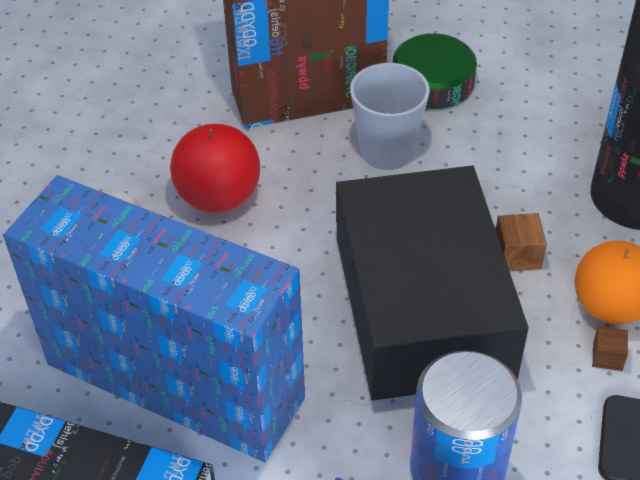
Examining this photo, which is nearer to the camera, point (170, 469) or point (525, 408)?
point (170, 469)

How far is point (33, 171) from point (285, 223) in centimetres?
25.5

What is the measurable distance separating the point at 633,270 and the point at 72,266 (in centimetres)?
44.7

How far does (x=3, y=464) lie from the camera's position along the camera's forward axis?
848mm

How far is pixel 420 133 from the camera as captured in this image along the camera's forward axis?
1.120 metres

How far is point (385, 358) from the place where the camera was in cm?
87.4

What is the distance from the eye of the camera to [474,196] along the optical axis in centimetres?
96.1

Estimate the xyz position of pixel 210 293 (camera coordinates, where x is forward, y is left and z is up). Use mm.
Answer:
(779, 76, -37)

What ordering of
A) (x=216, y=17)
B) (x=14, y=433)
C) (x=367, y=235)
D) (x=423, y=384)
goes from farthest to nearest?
1. (x=216, y=17)
2. (x=367, y=235)
3. (x=14, y=433)
4. (x=423, y=384)

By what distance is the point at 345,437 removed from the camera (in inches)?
35.27

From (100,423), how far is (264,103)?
36.6 centimetres

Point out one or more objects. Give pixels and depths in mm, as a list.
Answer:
- cup (388,96): 1087 mm

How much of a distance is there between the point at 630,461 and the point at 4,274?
55.7cm

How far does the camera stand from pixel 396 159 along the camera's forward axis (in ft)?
3.526

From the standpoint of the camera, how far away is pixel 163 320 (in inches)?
31.33

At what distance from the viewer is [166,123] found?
1134 mm

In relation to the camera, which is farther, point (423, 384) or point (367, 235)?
point (367, 235)

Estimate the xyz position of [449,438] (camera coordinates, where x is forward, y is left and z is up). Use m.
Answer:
(0.778, -0.089, -0.137)
